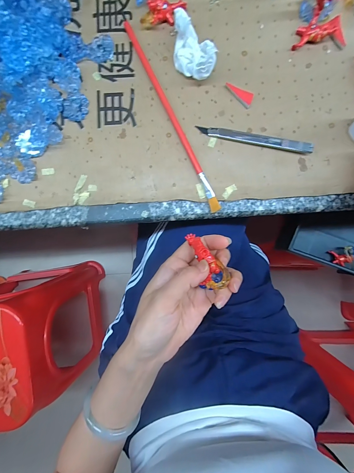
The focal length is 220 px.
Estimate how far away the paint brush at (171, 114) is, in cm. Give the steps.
Edge pixels: (127, 20), (217, 212)
True size across the view ≈ 26.2 cm
Apparent size = √((217 − 127)² + (212 − 20)²) = 212 px
Distance = focal length × true size / apparent size = 220 × 26.2 / 212 = 27.2 cm
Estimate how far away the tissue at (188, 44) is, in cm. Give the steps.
Edge pixels: (185, 10), (184, 75)
True size across the view ≈ 7.6 cm
Apparent size = √((185 − 184)² + (75 − 10)²) = 65 px
Distance = focal length × true size / apparent size = 220 × 7.6 / 65 = 25.7 cm
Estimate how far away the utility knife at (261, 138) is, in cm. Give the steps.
Edge pixels: (197, 128), (313, 149)
True size across the view ≈ 14.3 cm
Apparent size = √((313 − 197)² + (149 − 128)²) = 118 px
Distance = focal length × true size / apparent size = 220 × 14.3 / 118 = 26.7 cm
